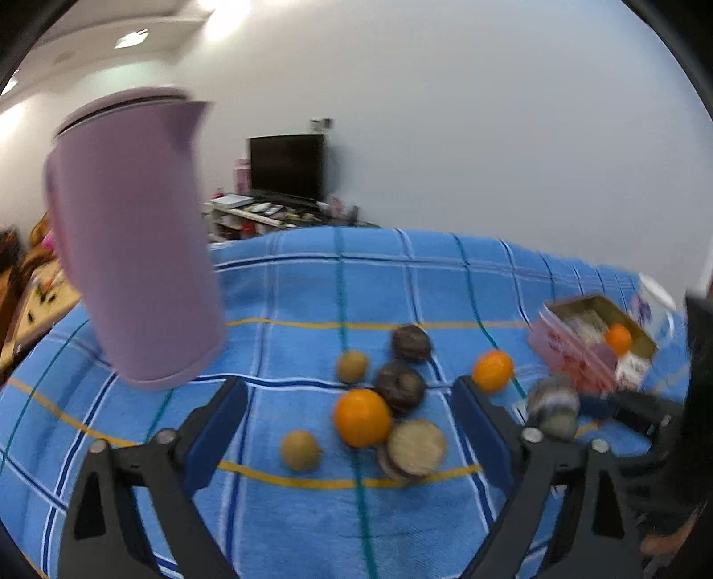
(1) Can you see whether the TV stand at (258, 216) or the point at (427, 433) is farther from the camera?
Solution: The TV stand at (258, 216) is the more distant one.
(2) Tell me how far into the scene the tall lilac kettle at (133, 249) sits, measured from the camera. (Unit: inches)
Solution: The tall lilac kettle at (133, 249) sits about 5.3 inches away.
(3) Which is closer to the camera if you compare the point at (311, 418) and the point at (495, 449)?
Solution: I'd say the point at (495, 449).
(4) Guess how far the point at (428, 106) is from the lens. (Unit: inches)
Solution: 43.4 inches or so.
(5) Is the point at (233, 134) more distant from the camera than 50 inches? Yes or no?
Solution: yes
